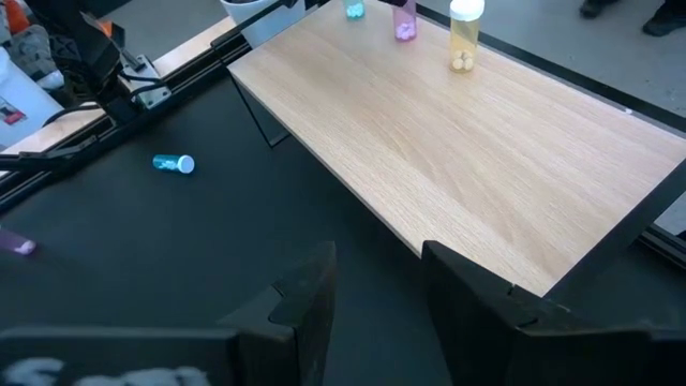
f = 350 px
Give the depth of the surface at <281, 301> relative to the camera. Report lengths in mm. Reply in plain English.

I'd estimate 66 mm.

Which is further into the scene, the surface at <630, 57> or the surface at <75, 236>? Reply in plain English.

Probably the surface at <630, 57>.

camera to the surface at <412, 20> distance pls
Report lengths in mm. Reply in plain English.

Roughly 354 mm from the viewpoint.

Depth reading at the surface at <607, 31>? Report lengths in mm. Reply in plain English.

The camera is 1664 mm from the surface at <607, 31>.

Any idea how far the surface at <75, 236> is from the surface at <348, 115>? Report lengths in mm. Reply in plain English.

Somewhere around 472 mm.

